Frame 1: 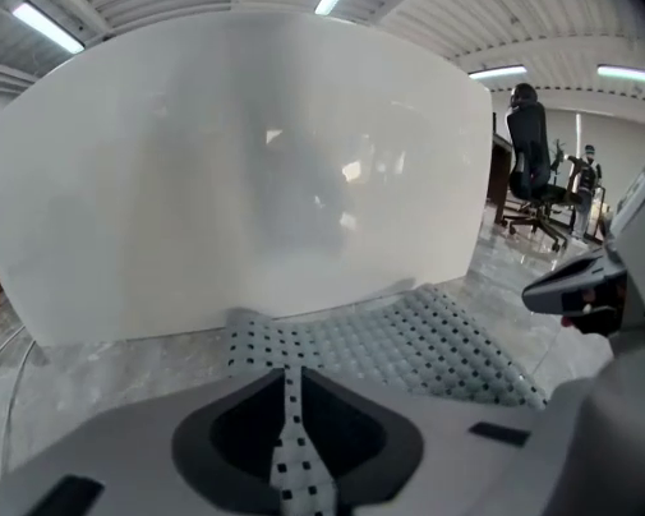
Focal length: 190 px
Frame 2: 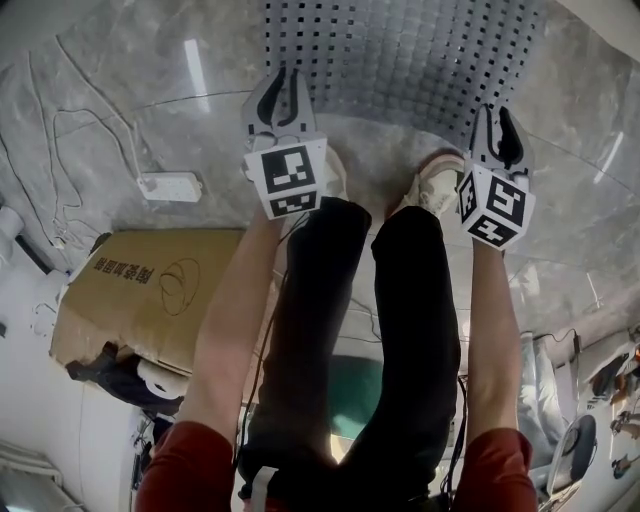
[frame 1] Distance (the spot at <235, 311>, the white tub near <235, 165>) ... 26.5 centimeters.
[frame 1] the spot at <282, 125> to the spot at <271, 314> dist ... 34.3 centimeters.
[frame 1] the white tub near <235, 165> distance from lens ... 26.6 centimeters.
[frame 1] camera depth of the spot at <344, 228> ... 36.9 centimeters.
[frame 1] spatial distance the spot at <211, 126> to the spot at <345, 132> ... 21.4 centimeters.
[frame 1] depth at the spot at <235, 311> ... 34.5 centimeters.
